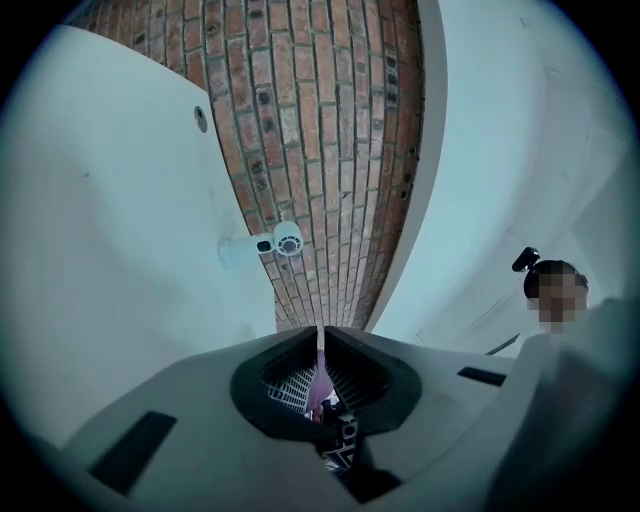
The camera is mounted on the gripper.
What depth does the camera see the point at pixel <275, 243> at? Reply in plain English.
Roughly 306 millimetres from the viewpoint.

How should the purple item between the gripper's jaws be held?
Gently, with a light but steady grip.

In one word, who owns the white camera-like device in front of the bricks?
Unknown

Does the camera see the surface at <325, 216> at a greater distance than the surface at <417, 300>?
No

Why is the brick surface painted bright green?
It isn't green; the bricks are reddish-brown.

how far between the surface at <417, 300> and the point at pixel <275, 243>
Reply in plain English.
They're about 1292 millimetres apart.

Is the surface at <371, 299> in excess of 500 millimetres from the lens?
Yes

